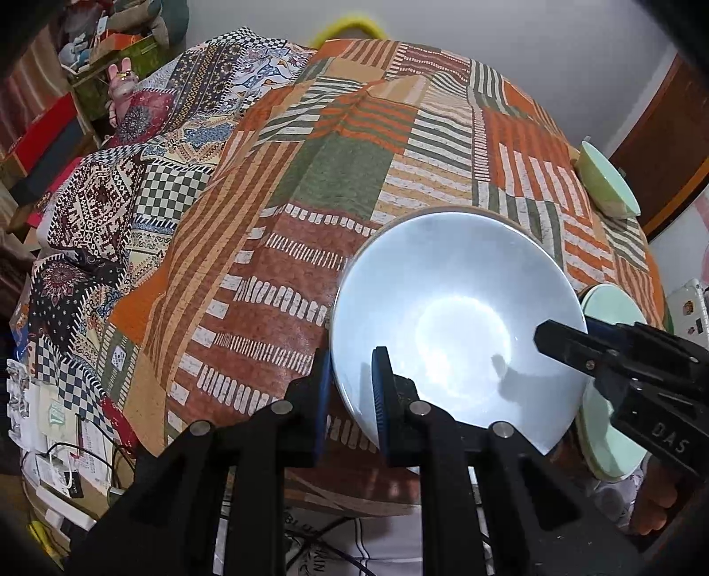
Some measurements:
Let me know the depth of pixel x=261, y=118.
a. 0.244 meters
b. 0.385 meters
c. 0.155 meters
b
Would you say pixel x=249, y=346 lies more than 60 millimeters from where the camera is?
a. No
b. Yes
b
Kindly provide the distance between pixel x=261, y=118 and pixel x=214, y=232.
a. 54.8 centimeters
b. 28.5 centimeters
b
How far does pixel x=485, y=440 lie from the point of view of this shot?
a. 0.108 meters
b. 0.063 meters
b
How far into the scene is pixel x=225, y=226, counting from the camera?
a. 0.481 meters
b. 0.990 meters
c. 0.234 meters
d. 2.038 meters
c
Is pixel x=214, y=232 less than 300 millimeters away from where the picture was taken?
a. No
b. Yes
b
